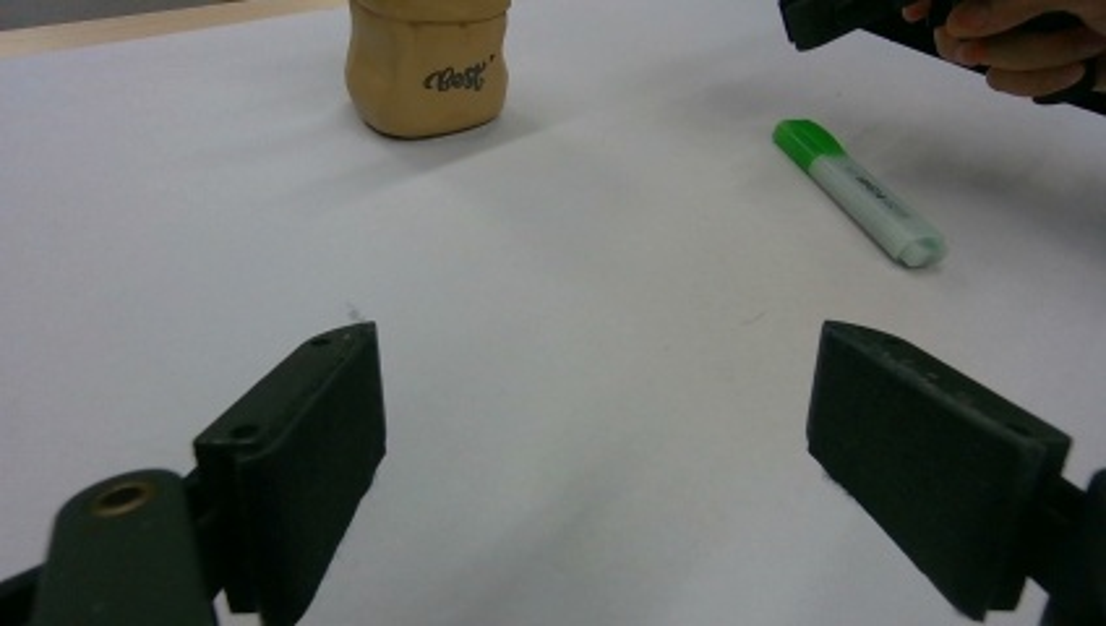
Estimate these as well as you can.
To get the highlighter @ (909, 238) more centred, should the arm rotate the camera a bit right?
yes
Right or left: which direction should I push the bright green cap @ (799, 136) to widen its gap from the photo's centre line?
right
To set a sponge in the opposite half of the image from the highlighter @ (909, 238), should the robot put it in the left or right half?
left
